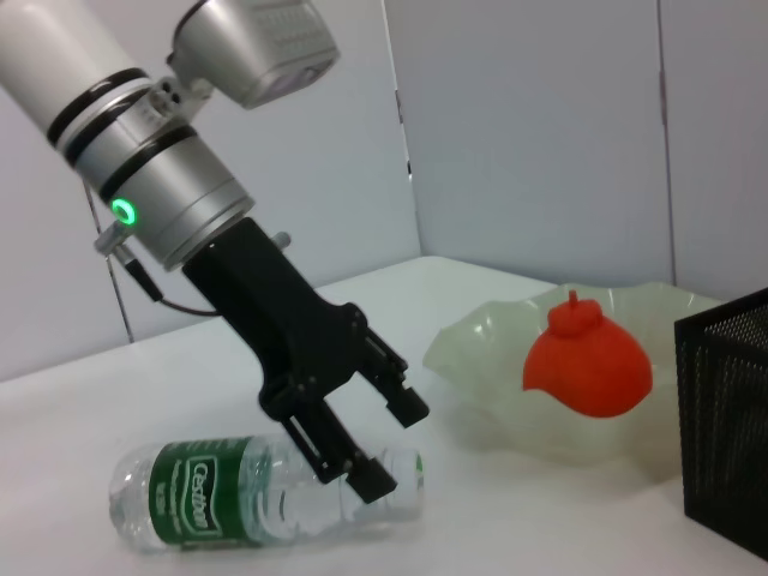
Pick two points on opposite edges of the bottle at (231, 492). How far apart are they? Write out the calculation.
Real size ≈ 18.3 cm
Endpoints: (109, 499), (423, 482)
Size in pixels = √((423 - 109)² + (499 - 482)²) = 314 px
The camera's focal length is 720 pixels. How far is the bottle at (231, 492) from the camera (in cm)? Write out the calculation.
Depth = focal length · real size / size in pixels = 720 · 18.3 / 314 = 42.0 cm
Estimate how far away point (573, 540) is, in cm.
38.2
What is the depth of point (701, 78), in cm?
61.0
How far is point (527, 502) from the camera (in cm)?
42.1
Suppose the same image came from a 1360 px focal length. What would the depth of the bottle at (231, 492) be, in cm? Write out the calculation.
Depth = focal length · real size / size in pixels = 1360 · 18.3 / 314 = 79.3 cm
